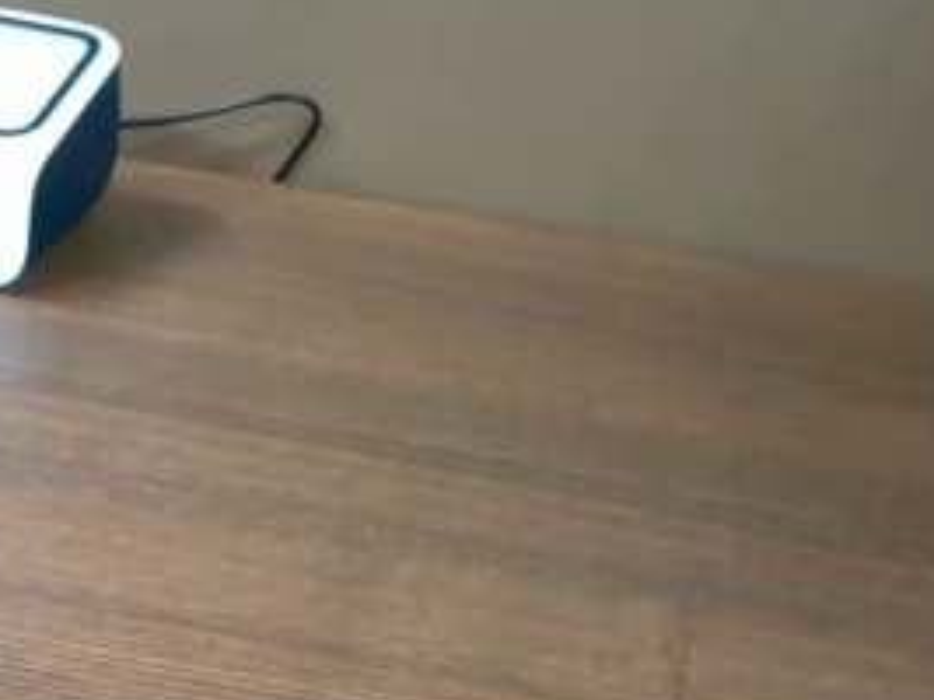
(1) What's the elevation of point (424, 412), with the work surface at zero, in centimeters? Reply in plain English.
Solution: It's 0.0 cm up.
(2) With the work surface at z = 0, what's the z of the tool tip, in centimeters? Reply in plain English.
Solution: I'd estimate 18.2 cm.
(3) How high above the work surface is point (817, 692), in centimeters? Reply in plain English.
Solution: It's 0.0 cm up.
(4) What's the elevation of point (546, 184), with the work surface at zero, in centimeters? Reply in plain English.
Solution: Its height is 2.2 cm.
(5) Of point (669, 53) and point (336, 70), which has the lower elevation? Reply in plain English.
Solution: It's point (336, 70).
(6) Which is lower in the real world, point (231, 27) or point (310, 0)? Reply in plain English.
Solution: Point (231, 27) is lower.
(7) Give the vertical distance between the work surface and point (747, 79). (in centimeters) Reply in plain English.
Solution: Its height is 9.9 cm.
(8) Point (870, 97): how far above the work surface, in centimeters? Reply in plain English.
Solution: It's 10.0 cm up.
